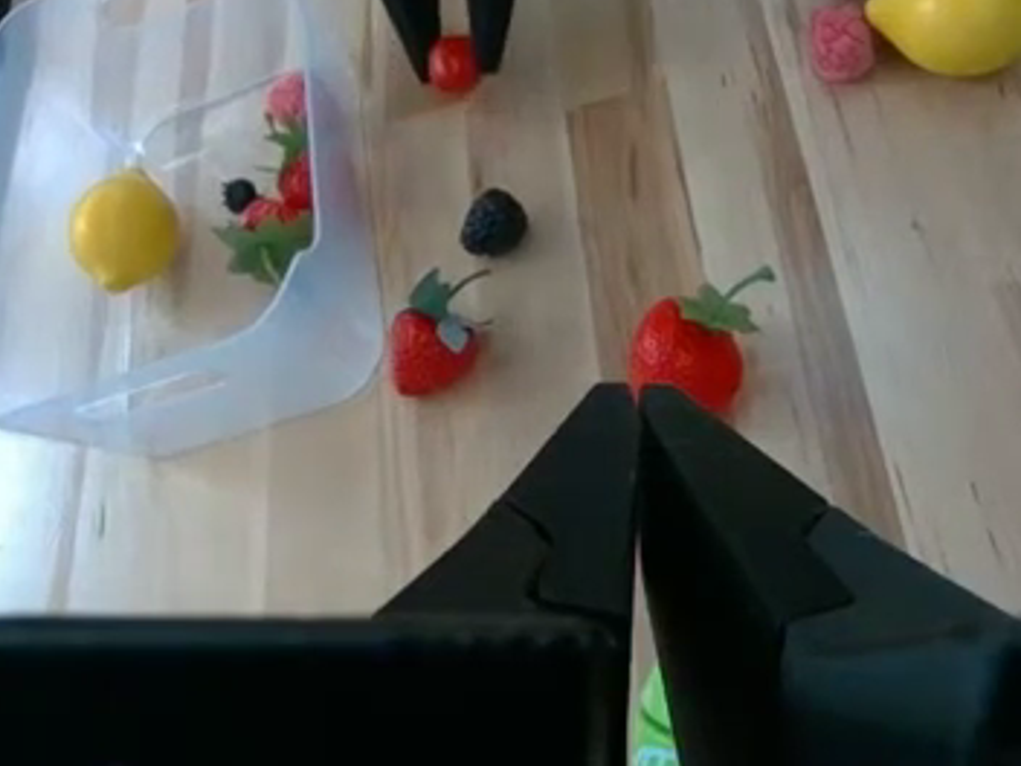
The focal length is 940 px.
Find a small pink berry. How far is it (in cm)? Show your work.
Location: (836, 27)
Edge pixels: (842, 4), (842, 82)
Apparent size = 82 - 4 = 78 px
Real size ~ 2.9 cm
Depth = focal length * real size / apparent size = 940 * 2.9 / 78 = 34.9 cm
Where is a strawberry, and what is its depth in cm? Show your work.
Location: (683, 352)
Edge pixels: (648, 312), (734, 339)
Apparent size = sqrt((734 - 648)**2 + (339 - 312)**2) = 90 px
Real size ~ 2.9 cm
Depth = focal length * real size / apparent size = 940 * 2.9 / 90 = 30.3 cm
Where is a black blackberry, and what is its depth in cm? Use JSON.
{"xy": [494, 227], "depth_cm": 35.0}
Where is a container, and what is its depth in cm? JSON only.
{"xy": [134, 62], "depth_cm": 47.2}
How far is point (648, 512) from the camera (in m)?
0.09
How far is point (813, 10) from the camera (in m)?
0.37
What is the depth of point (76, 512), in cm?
36.8
